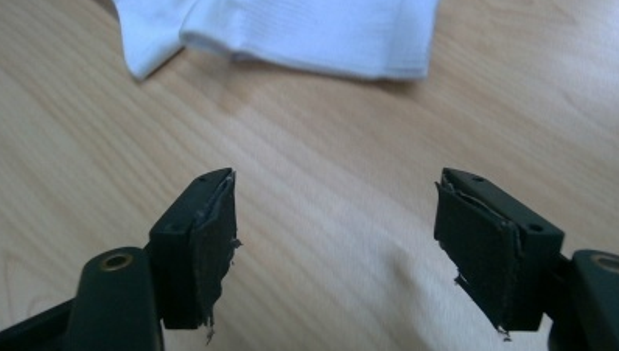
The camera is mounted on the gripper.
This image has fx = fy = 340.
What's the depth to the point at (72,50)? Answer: 0.212 meters
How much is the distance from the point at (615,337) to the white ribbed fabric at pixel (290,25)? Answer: 0.183 meters
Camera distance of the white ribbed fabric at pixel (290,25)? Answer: 0.187 meters
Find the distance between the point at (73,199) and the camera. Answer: 0.167 meters
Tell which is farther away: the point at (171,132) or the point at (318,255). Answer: the point at (171,132)
